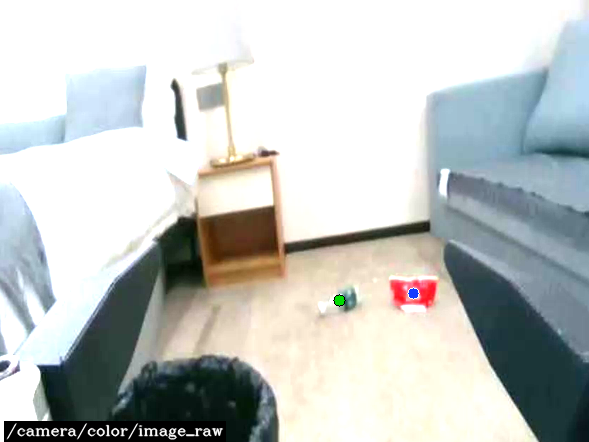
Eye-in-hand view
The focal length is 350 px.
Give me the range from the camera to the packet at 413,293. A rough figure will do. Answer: 1.2 meters
